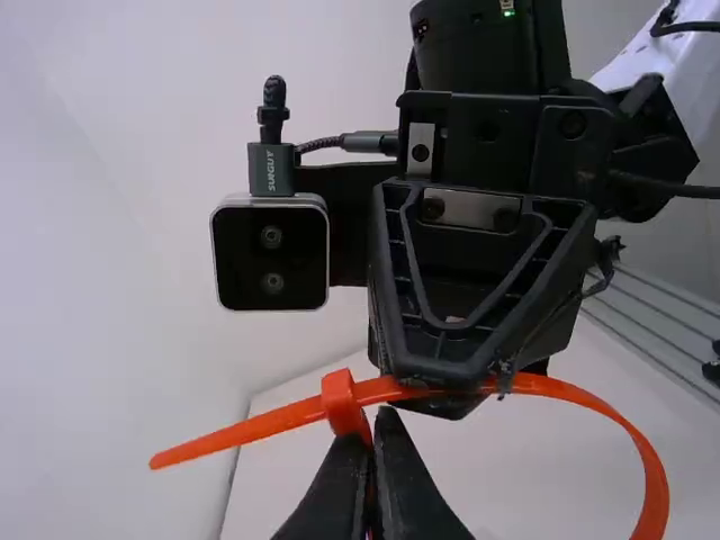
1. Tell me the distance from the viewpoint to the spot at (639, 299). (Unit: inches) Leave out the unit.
27.0
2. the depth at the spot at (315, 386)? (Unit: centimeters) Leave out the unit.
91.6
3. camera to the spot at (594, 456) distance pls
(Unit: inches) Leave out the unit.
20.5
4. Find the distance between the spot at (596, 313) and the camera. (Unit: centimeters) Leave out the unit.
71.8
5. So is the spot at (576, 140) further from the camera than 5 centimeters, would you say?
yes
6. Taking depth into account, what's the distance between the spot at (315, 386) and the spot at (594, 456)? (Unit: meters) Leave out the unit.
0.551
